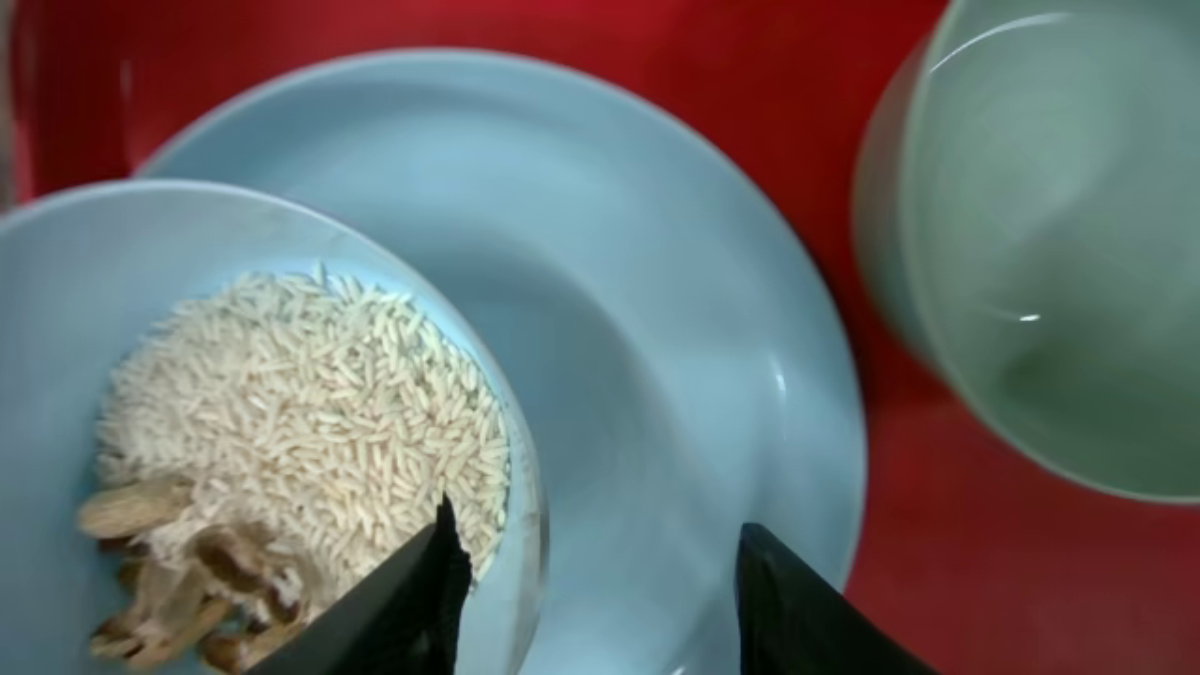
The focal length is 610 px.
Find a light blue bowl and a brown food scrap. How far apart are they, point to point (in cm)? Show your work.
Light blue bowl: at (126, 263), depth ≈ 12.0 cm
Brown food scrap: at (122, 512), depth ≈ 13.7 cm
Offset across the image ≈ 5.6 cm
Depth offset = 13.7 - 12.0 = 1.7 cm
Straight-line distance = sqrt(offset across the image^2 + depth offset^2) = sqrt(5.6^2 + 1.7^2) = 5.9 cm
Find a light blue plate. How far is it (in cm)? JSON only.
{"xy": [606, 246], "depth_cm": 14.8}
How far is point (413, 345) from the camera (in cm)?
14.5
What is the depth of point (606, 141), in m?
0.136
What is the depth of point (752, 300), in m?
0.146
